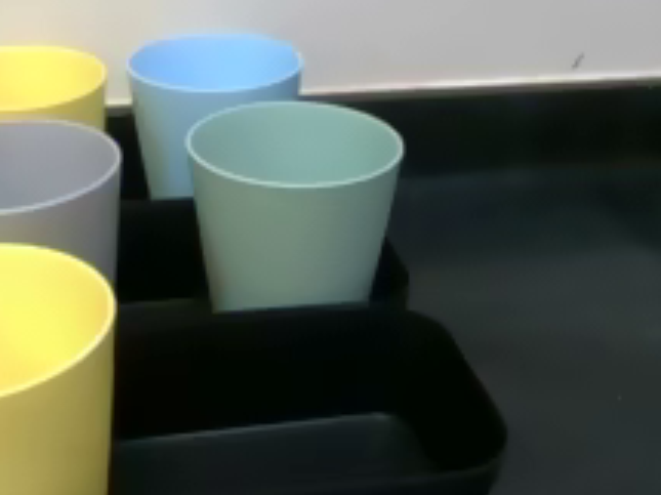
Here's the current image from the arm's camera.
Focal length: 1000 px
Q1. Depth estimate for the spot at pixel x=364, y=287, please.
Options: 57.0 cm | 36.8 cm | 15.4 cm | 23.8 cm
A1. 36.8 cm

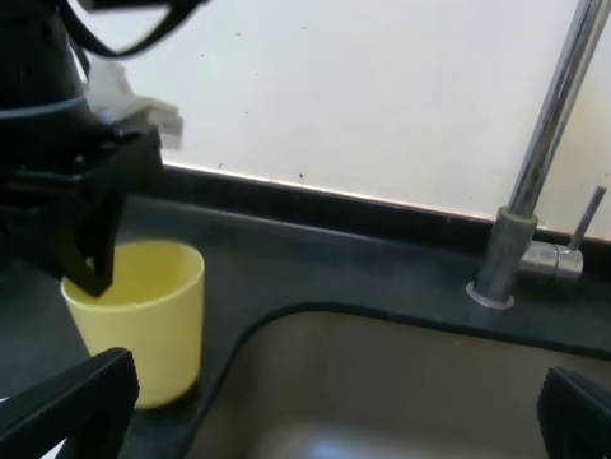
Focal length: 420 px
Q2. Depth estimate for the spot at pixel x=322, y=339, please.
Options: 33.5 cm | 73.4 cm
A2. 33.5 cm

